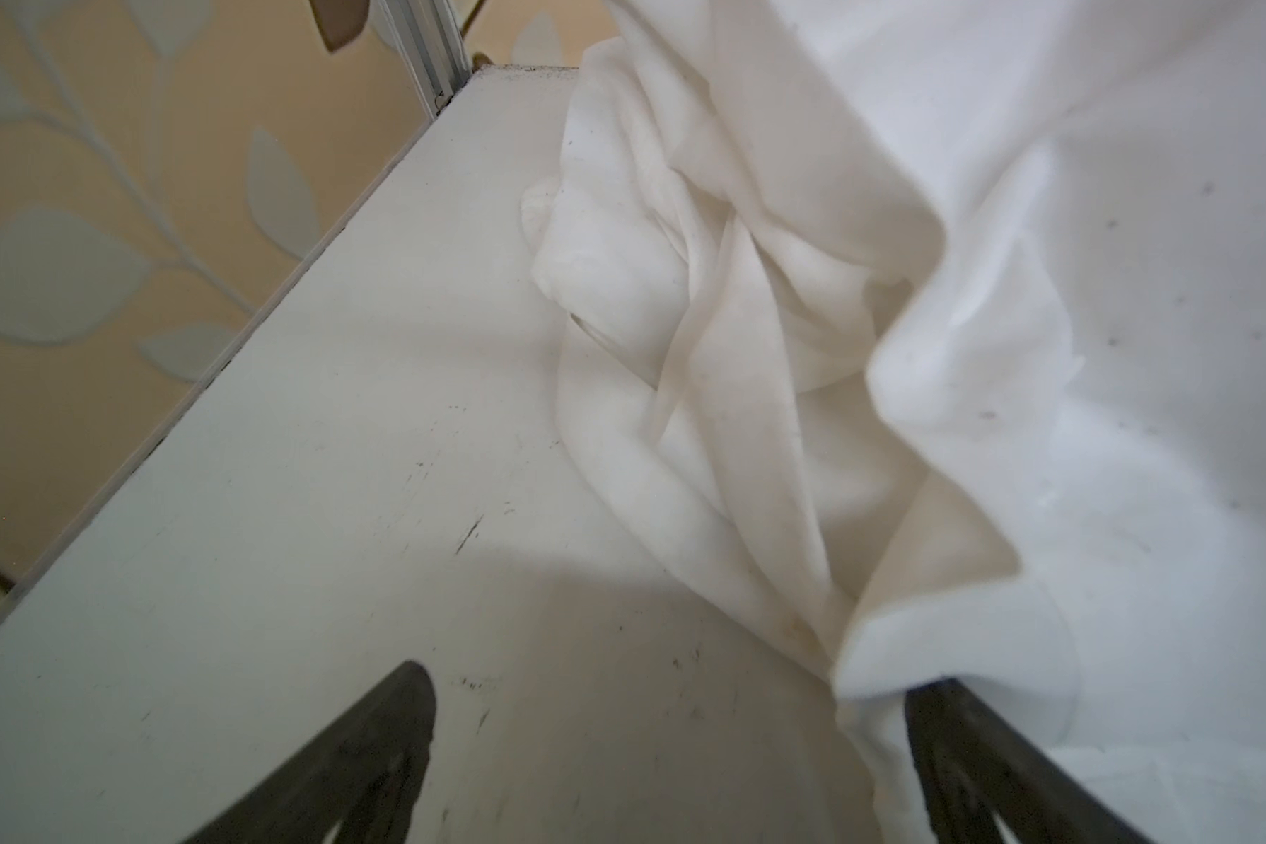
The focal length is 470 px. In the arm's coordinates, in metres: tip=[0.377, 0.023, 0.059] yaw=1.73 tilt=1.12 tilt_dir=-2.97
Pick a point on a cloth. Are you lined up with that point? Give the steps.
Cloth: pixel (1005, 238)
Where the gripper would land if lowered vertically: (673, 723)
Gap right in the picture: about 0.062 m
Gap up in the picture: about 0.057 m
Picture right, in the arm's axes = (cos(yaw), sin(yaw)) = (cos(1.73), sin(1.73)) = (-0.159, 0.987)
Picture up, in the arm's axes = (-sin(yaw), cos(yaw)) = (-0.987, -0.159)
Move = gap right * picture right + gap up * picture up = 0.062 * (-0.159, 0.987) + 0.057 * (-0.987, -0.159) = (-0.066, 0.052) m
New position = tip + move = (0.377, 0.023) + (-0.066, 0.052) = (0.311, 0.075) m
Distance to move = sqrt((-0.066)^2 + 0.052^2) = 0.084 m
Lined up (within 0.02 m)? 0.084 >= 0.02, so no
